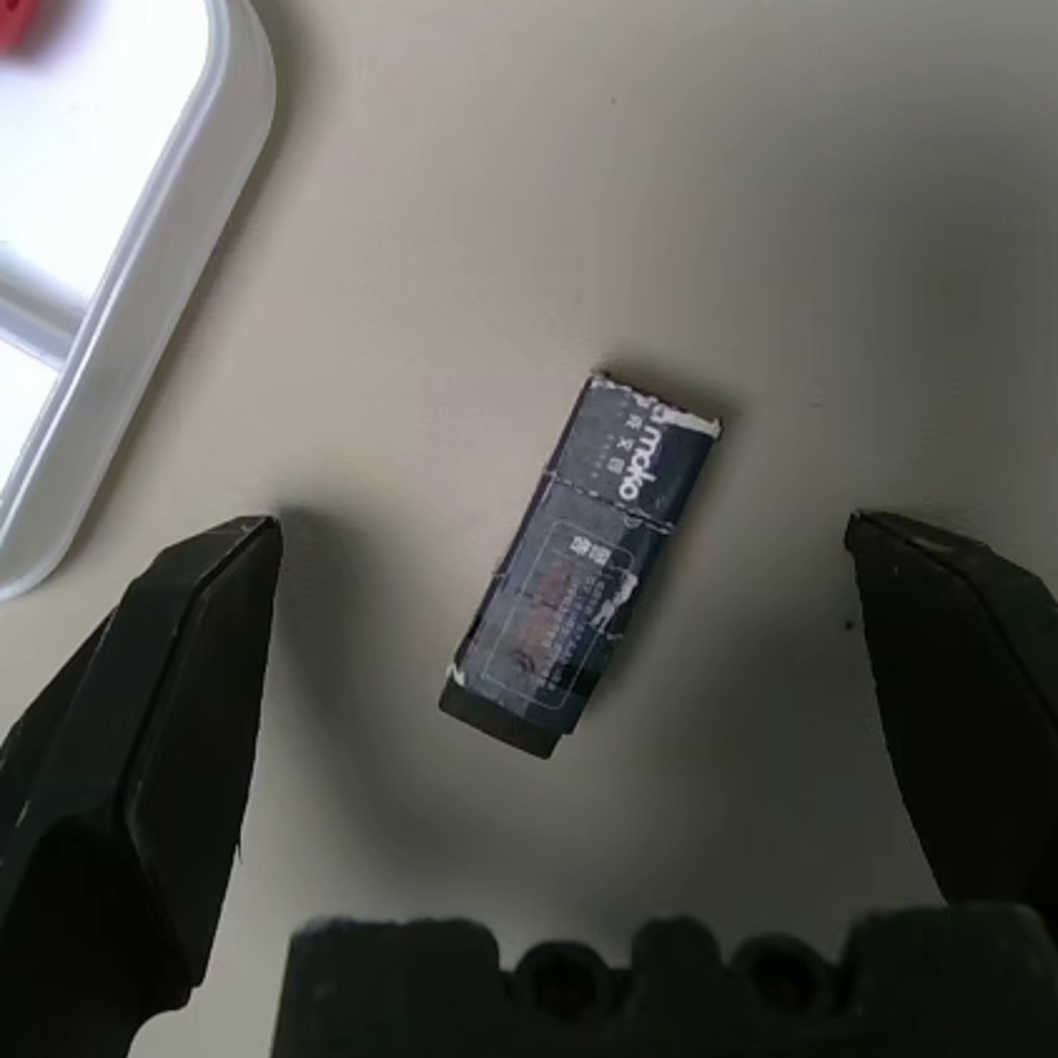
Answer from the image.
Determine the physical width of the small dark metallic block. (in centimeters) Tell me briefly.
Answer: The width of the small dark metallic block is 1.6 centimetres.
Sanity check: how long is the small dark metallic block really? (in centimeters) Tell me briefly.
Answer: A ruler laid along the small dark metallic block would read about 4.3 centimetres.
